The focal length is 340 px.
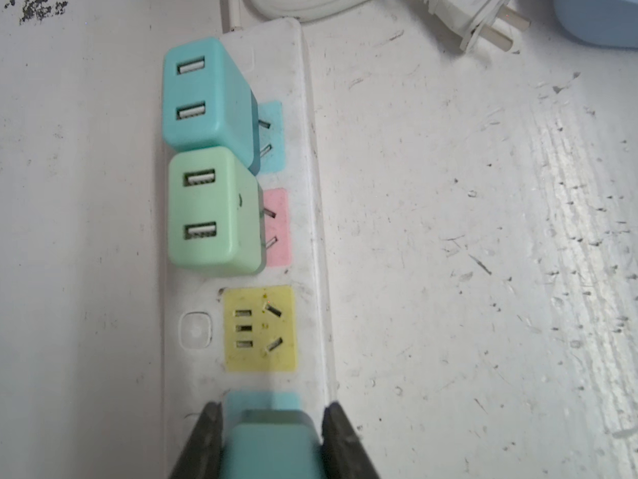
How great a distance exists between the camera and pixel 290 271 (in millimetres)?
156

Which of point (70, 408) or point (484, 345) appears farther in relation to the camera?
point (70, 408)

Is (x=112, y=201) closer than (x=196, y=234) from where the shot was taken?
No

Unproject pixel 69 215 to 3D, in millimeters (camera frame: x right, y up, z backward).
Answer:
(-168, 15, -211)

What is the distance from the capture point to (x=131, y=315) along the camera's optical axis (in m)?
0.197

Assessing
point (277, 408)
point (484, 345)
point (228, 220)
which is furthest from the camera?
point (484, 345)

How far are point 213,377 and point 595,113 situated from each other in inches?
8.16

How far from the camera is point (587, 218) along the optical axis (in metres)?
0.171

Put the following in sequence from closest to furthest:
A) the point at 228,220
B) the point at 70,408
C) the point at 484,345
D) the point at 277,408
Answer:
the point at 228,220 < the point at 277,408 < the point at 484,345 < the point at 70,408

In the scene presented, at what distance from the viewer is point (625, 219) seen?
16.9 cm

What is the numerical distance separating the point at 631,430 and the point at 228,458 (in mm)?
167

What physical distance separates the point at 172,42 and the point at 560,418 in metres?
0.280

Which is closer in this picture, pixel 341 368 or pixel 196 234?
pixel 196 234

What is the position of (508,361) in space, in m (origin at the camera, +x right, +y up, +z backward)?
(0.081, -0.050, -0.168)

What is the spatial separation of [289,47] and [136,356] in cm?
18.2

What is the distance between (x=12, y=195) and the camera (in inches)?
8.67

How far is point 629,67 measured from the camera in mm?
175

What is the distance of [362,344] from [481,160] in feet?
0.335

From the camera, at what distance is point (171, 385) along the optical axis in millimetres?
157

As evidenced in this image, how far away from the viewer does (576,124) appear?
0.575 ft

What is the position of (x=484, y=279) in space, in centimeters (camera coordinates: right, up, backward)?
(7.5, -1.7, -17.3)

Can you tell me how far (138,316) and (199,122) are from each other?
13.0 cm

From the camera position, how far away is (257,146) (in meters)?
0.159
